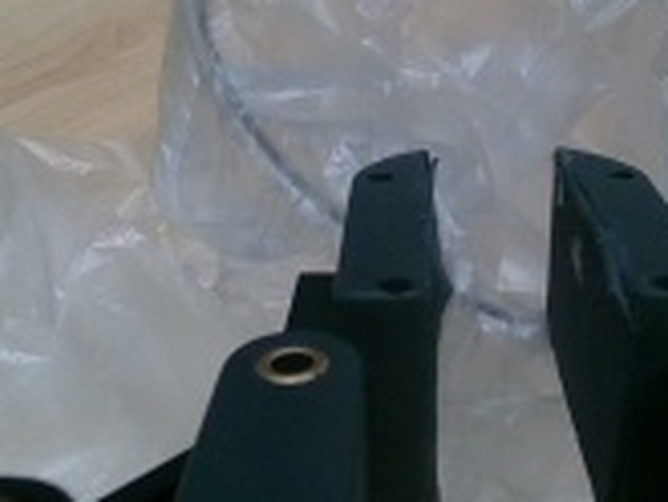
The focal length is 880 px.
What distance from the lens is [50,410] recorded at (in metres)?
0.24

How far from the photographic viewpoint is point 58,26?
357mm

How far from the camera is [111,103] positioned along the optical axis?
13.12 inches

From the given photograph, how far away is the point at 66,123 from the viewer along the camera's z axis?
12.91 inches

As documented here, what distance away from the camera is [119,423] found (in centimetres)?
23.7

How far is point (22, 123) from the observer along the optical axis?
328 mm

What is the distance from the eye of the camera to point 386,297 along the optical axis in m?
0.08

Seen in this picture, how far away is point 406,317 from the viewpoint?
0.08 m

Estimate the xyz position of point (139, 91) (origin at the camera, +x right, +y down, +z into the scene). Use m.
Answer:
(-0.073, -0.061, 0.338)

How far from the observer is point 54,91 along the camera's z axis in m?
0.34
